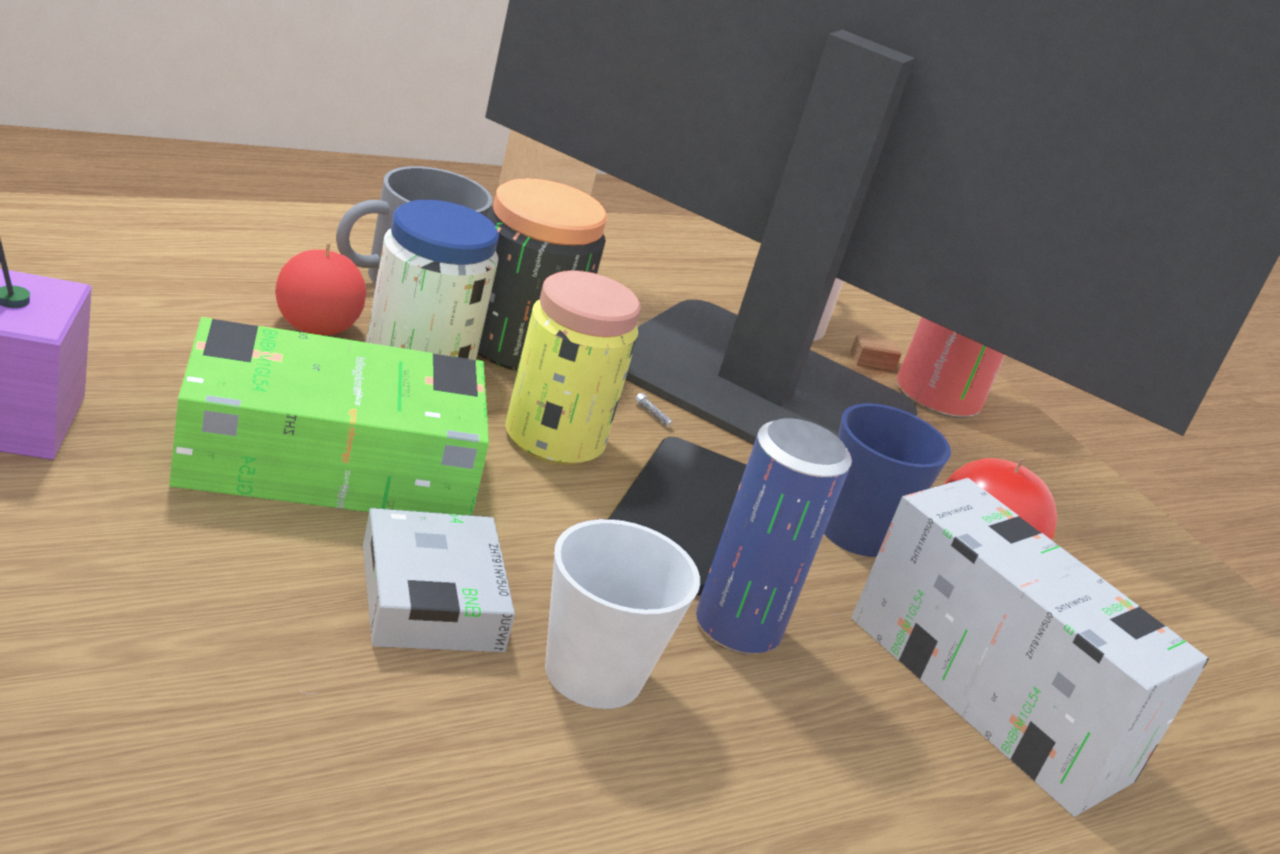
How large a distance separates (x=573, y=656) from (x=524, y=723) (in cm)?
4.2

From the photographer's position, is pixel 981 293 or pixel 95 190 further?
pixel 95 190

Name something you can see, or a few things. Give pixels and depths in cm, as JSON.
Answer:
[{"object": "box", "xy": [329, 422], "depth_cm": 79.5}, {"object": "block", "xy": [875, 353], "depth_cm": 117.2}]

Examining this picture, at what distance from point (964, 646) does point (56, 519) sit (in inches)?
19.99

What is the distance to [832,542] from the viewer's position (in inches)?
36.76

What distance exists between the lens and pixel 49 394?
30.47 inches

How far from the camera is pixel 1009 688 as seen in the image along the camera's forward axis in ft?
2.559

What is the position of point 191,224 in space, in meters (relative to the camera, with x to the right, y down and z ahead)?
(-0.348, -0.157, 1.088)

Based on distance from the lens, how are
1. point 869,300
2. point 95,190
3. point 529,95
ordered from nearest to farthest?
point 529,95, point 869,300, point 95,190

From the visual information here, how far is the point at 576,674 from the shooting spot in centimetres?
72.6

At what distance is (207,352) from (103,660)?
0.212 metres

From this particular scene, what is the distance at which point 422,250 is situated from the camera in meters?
0.922

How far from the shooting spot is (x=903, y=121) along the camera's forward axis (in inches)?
37.95

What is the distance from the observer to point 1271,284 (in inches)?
187.08

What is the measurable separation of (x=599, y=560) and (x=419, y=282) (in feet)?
0.886

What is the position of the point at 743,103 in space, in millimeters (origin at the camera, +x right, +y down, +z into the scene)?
(75, -235, 1016)

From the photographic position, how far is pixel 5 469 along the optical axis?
30.74 inches

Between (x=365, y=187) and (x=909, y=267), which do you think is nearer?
(x=909, y=267)
